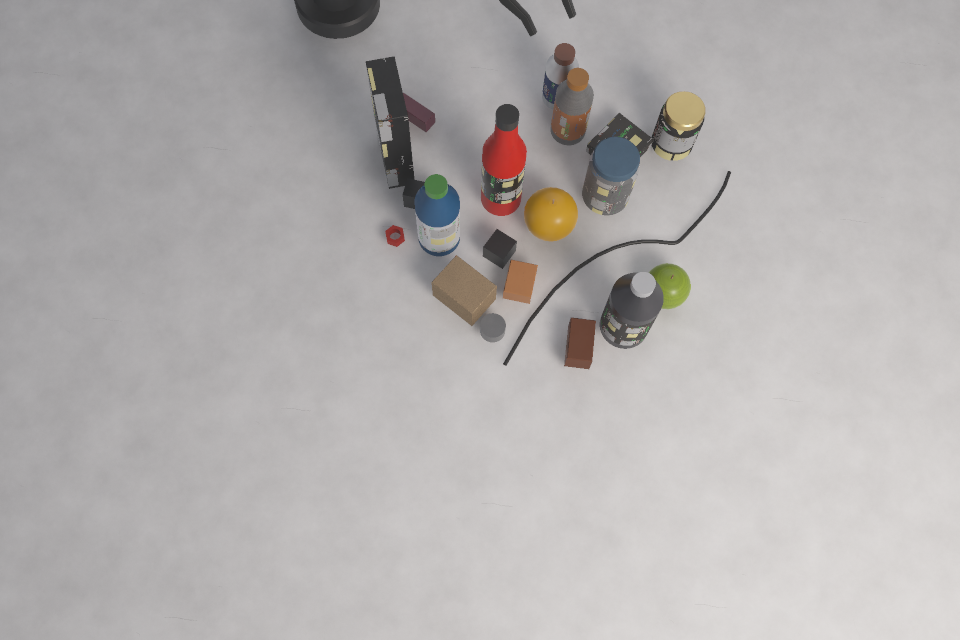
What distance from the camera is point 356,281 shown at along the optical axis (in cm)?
138.9

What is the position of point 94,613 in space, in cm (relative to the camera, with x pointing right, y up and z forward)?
(-48.9, -37.3, 123.1)

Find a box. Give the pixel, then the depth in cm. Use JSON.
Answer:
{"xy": [391, 120], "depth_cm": 126.5}

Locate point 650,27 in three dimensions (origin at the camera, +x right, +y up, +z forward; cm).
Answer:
(27.1, 46.5, 154.3)

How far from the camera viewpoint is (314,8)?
150.4cm

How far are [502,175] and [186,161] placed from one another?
0.492 metres

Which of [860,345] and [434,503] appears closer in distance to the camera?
[434,503]

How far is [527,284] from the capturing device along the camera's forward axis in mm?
1360

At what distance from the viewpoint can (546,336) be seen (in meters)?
1.365

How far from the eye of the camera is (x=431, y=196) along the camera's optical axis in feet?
4.141

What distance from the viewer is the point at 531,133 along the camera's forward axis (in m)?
1.475

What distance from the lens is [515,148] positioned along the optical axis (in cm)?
127.4

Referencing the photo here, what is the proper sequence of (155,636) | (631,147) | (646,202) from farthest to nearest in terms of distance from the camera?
(646,202) → (631,147) → (155,636)

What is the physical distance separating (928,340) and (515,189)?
0.622m

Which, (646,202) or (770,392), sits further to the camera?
(646,202)

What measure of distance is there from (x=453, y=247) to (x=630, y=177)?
10.58 inches

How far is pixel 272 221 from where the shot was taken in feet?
4.655

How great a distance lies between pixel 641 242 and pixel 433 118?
1.192ft
